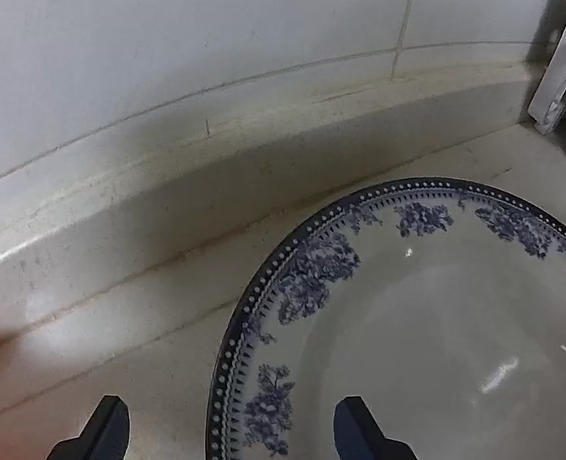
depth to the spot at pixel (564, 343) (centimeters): 14.6
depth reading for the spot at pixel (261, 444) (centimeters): 10.7
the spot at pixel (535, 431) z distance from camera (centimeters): 12.2
